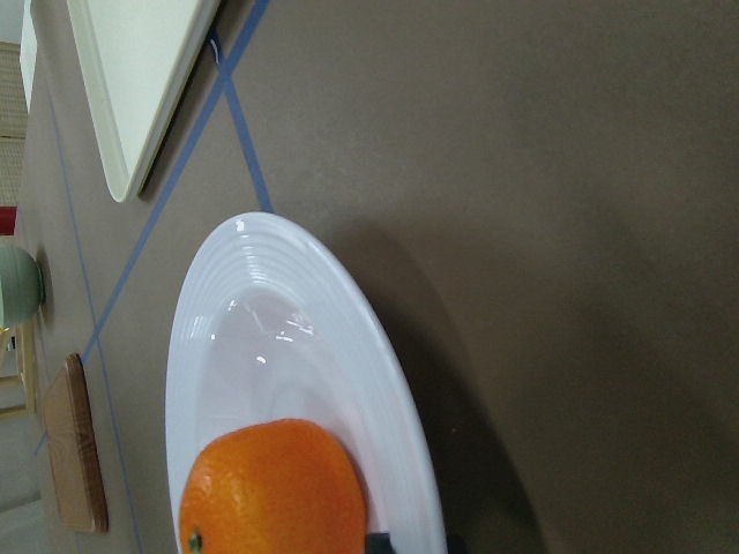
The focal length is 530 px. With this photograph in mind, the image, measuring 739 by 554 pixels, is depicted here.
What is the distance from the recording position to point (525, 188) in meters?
0.144

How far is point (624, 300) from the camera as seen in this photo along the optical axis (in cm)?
12.7

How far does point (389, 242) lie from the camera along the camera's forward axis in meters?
0.189

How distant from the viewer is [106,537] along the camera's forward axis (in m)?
0.643

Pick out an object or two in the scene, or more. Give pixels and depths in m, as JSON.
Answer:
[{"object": "plate", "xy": [266, 335], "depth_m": 0.227}]

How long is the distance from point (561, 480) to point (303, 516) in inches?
2.89

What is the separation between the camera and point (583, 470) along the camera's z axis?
13.9 cm

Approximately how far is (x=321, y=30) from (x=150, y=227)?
24.3 centimetres

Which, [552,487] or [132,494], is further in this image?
[132,494]

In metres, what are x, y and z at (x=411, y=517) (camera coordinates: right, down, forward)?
(0.009, 0.056, 0.123)

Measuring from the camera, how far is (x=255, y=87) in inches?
9.96

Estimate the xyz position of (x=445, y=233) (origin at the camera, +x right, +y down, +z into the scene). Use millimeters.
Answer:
(23, -13, 169)

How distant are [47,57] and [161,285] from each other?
424mm

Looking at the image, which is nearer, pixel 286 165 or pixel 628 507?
pixel 628 507

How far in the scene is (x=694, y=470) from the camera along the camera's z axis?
0.388 feet

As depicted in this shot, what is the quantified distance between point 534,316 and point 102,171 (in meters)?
0.462

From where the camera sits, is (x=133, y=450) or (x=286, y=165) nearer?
(x=286, y=165)

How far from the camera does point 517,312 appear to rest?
150 millimetres
